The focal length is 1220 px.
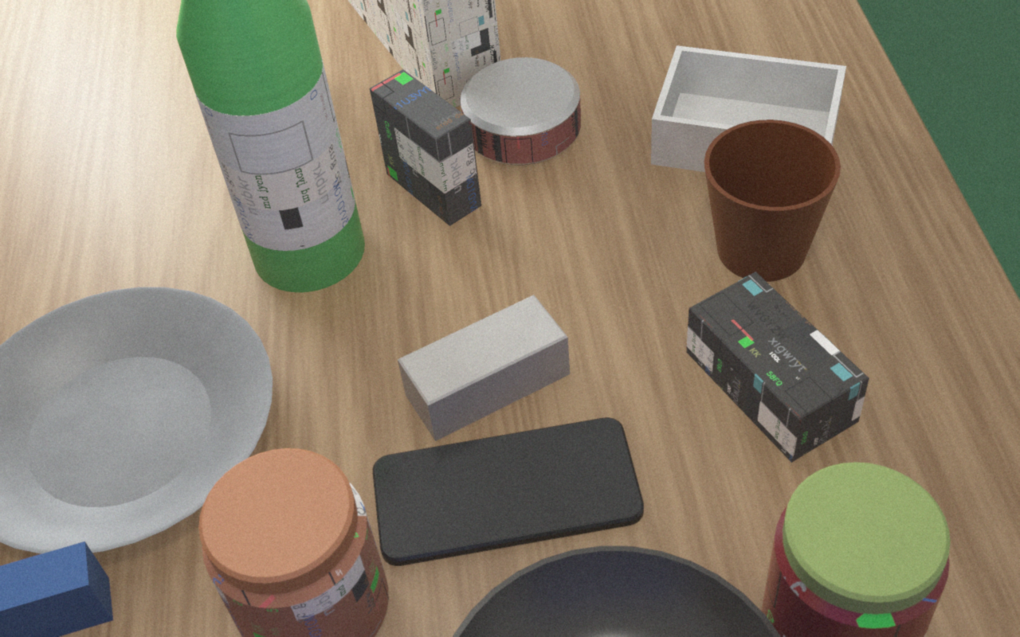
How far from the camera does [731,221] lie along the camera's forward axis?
0.741 m

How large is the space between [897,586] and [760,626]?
8.6cm

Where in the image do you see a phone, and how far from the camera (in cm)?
(505, 491), 68.2 cm

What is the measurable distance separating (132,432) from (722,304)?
1.176 feet

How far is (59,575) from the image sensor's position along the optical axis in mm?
632

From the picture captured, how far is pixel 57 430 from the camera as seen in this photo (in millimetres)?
739

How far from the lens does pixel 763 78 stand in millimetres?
870

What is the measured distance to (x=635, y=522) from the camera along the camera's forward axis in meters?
0.670

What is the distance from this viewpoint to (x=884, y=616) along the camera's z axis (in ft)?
1.766

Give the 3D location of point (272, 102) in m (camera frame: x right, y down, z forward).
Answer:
(-0.133, -0.121, 0.686)

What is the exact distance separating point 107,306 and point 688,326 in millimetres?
367

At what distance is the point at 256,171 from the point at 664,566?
328 mm

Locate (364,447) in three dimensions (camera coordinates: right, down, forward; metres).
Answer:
(-0.085, 0.076, 0.719)

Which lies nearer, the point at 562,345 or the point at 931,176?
the point at 562,345

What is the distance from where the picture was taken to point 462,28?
34.11 inches

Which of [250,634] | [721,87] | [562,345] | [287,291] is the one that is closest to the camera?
[250,634]

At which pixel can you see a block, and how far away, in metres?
(484,366), 0.703 metres

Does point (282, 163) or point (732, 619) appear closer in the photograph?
point (732, 619)

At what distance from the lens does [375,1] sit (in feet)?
3.075
